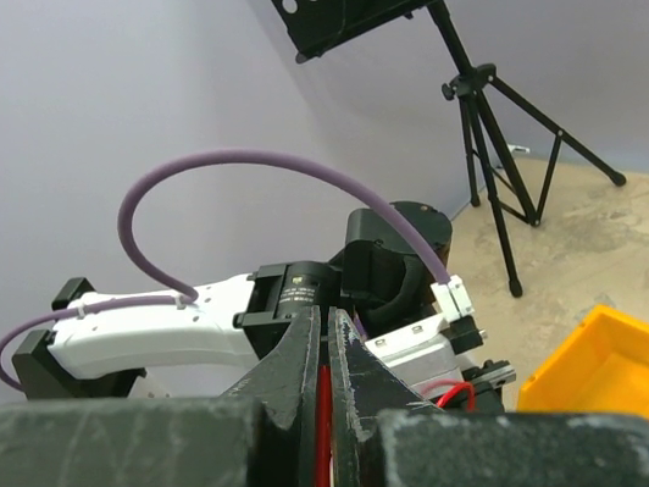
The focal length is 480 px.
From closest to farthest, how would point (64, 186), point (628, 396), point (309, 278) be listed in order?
point (309, 278)
point (628, 396)
point (64, 186)

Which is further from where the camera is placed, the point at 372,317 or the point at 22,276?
the point at 22,276

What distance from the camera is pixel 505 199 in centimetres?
90.5

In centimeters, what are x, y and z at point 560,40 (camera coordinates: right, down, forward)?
(37.4, -32.1, 75.9)

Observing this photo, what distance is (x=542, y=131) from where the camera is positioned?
0.938 metres

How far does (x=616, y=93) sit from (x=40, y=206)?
87.5cm

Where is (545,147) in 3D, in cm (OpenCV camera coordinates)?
(43.3, -18.8, 93.5)

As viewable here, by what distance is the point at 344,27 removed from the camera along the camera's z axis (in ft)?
2.085

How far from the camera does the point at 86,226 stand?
0.709m

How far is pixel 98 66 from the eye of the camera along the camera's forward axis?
66.7 centimetres

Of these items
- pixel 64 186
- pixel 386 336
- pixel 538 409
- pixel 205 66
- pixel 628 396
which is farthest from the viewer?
pixel 205 66

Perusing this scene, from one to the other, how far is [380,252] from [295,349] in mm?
193

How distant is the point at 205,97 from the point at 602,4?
1.921 feet

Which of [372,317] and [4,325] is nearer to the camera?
[372,317]

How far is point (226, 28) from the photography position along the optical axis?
0.731 metres

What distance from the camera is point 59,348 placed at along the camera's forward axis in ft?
1.282

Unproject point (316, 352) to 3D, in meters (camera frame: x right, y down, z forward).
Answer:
(-0.002, 0.023, 0.102)

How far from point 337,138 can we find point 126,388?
1.812 feet

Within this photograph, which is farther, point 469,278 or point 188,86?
point 469,278

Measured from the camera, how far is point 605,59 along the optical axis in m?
0.720

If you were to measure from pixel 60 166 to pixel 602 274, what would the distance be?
780 mm

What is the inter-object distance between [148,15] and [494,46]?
1.931ft

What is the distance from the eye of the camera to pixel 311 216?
0.874 metres
